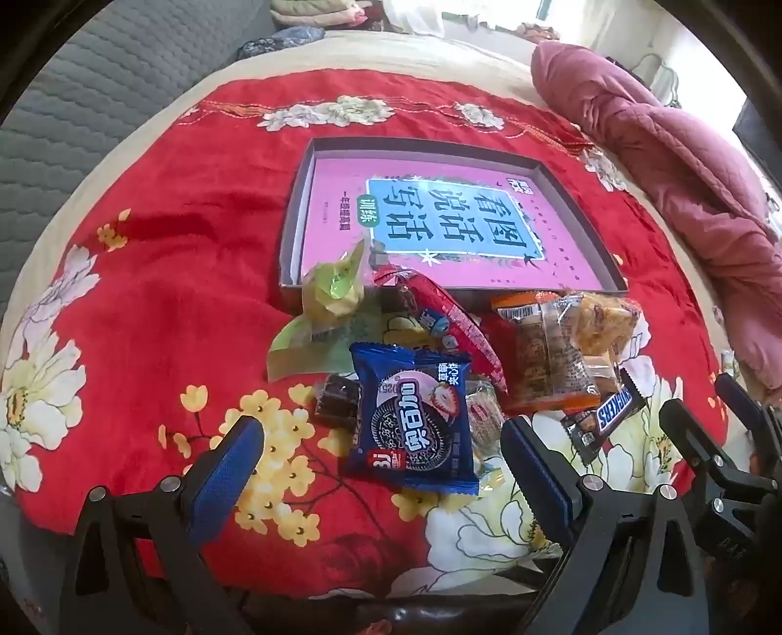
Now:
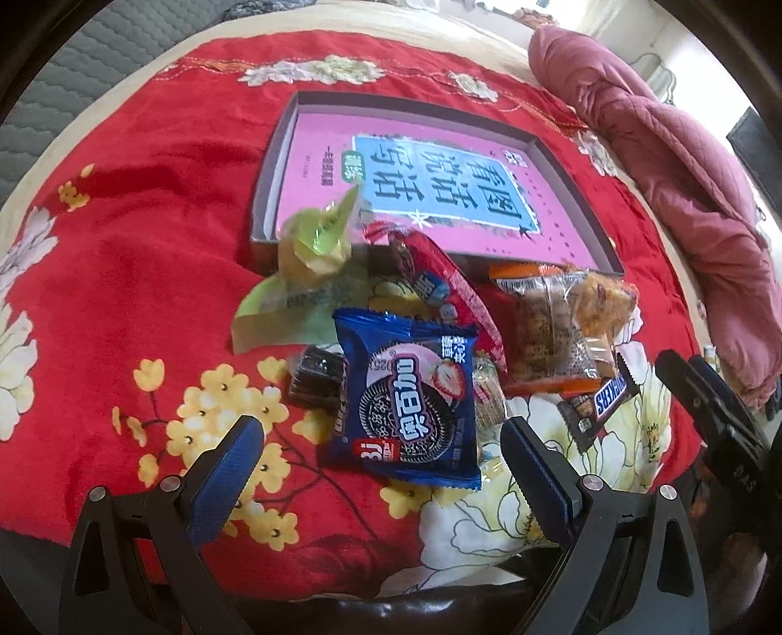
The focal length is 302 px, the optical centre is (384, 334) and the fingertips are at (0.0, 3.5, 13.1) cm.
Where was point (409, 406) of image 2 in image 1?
[412, 422]
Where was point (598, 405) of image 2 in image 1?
[601, 419]
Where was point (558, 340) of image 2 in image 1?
[554, 361]
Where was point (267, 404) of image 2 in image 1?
[297, 424]
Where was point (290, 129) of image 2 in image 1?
[309, 177]
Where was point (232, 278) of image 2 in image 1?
[266, 318]
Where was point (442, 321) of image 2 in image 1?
[444, 350]
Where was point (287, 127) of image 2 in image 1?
[306, 175]
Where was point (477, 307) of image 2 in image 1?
[475, 336]
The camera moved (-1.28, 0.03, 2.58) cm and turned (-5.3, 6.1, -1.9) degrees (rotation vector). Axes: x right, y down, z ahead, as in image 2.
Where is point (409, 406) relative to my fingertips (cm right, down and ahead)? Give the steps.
Same point in image 1: (412, 422)
Lens distortion: small
With the camera's turn undone = (412, 422) rotated by (5.3, -6.1, 1.9) degrees = (377, 392)
Parallax in x = 377 - 409 = -32 px
Pixels from centre = 377 - 384 = -7 px
Depth = (focal length · move right - pixels from centre · move ahead) / parallax = (302 · (-1.28) - (-7) · 2.58) / (-32) = (-386.56 - (-18.06)) / (-32) = -368.5 / (-32) = 11.5 cm
Right of the camera = (x - centre x) · depth / focal length = (409 - 384) · 11.5 / 302 = 1.0 cm
Down from the camera = (y - centre y) · depth / focal length = (406 - 334) · 11.5 / 302 = 2.7 cm
From the fingertips = (right, down, depth) - fingertips = (1.0, 2.7, 11.5) - (0.0, 3.5, 13.1) = (1.0, -0.8, -1.6) cm
Between the fingers? maybe
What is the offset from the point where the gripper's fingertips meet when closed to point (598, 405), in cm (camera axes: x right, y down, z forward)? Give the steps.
Same point in image 1: (601, 419)
Lens distortion: noticeable, but triangulation still works here
With the camera's turn undone = (601, 419) rotated by (5.3, -6.1, 1.9) degrees = (549, 391)
Parallax in x = 549 - 598 = -49 px
Pixels from centre = 549 - 384 = 165 px
Depth = (focal length · move right - pixels from centre · move ahead) / parallax = (302 · (-1.28) - 165 · 2.58) / (-49) = (-386.56 - 425.7) / (-49) = -812.26 / (-49) = 16.6 cm
Right of the camera ≈ 14.8 cm
Down from the camera ≈ 4.9 cm
From the fingertips = (right, down, depth) - fingertips = (14.8, 4.9, 16.6) - (0.0, 3.5, 13.1) = (14.8, 1.4, 3.5) cm
Between the fingers? no
